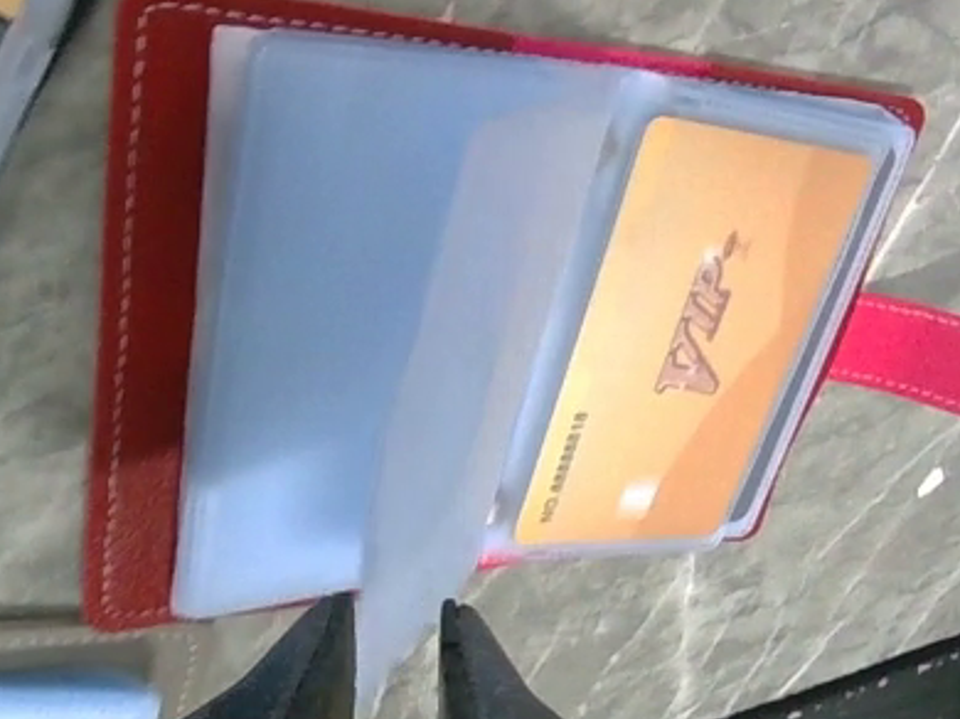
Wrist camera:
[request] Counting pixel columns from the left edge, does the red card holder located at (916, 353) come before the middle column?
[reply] no
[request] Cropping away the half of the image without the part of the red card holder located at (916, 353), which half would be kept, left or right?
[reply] right
